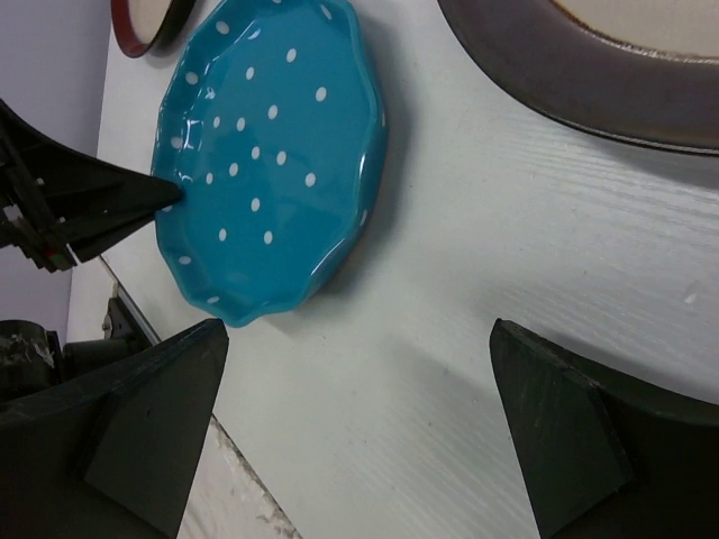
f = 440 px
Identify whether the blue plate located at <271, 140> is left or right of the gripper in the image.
left
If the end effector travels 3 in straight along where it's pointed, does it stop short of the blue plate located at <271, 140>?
yes
